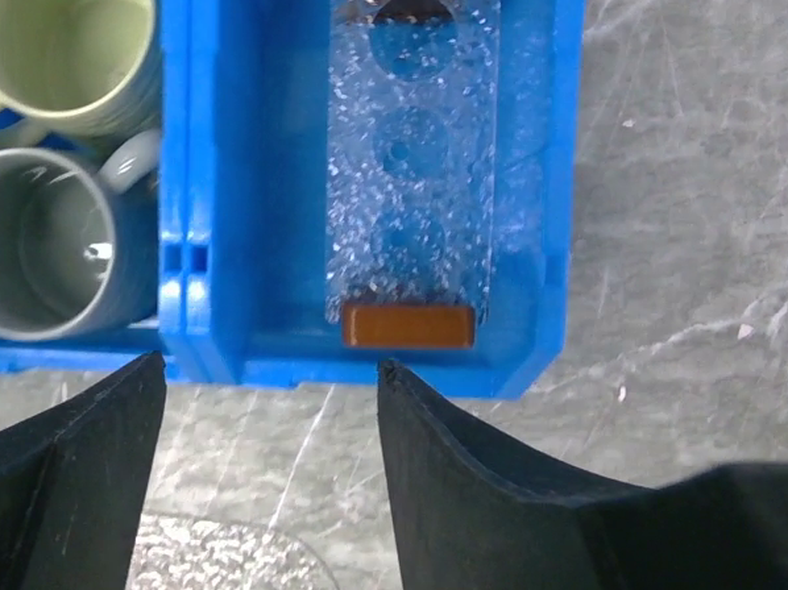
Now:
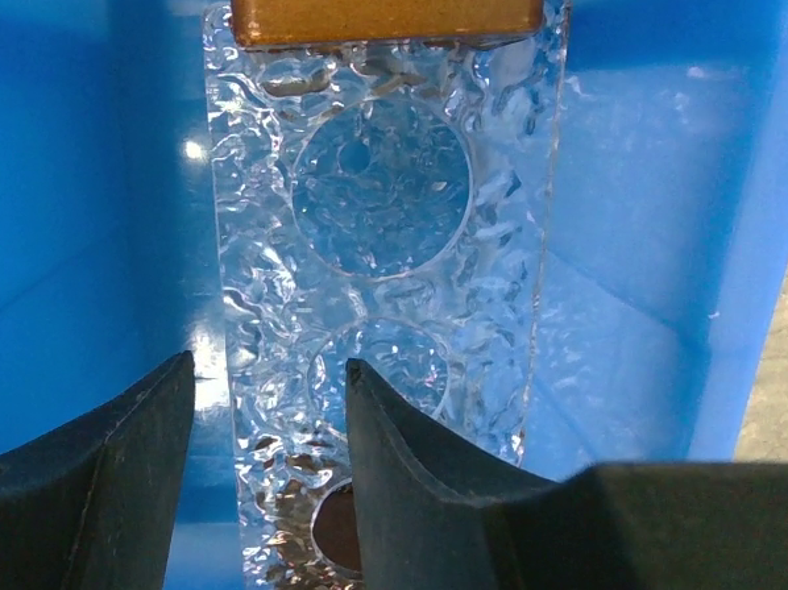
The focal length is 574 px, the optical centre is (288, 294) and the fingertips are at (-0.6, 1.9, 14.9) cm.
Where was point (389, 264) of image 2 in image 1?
[422, 71]
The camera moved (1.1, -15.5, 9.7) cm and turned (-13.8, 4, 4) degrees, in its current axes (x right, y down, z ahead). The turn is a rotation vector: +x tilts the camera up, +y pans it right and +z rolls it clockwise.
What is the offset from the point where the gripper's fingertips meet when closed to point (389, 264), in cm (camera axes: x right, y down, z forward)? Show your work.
Same point in image 1: (422, 71)
Lens distortion: small
With the camera's turn undone = (422, 71) rotated by (13.8, -4, -4) degrees = (373, -113)
Parallax in y = -113 - 264 = -377 px
Pixels from centre = -113 - 294 = -407 px
Depth = (focal length · move down - pixels from centre · move ahead) / parallax = (574 · (-15.5) - (-407) · 9.7) / (-377) = (-8897 - (-3947.9)) / (-377) = -4949.1 / (-377) = 13.1 cm
Right of the camera = (x - centre x) · depth / focal length = (389 - 288) · 13.1 / 574 = 2.3 cm
Down from the camera = (y - centre y) · depth / focal length = (264 - 294) · 13.1 / 574 = -0.7 cm
Offset = (right, down, depth) - fingertips = (2.3, -0.7, 13.1) - (-0.6, 1.9, 14.9) = (2.9, -2.6, -1.8) cm
Between the fingers? no
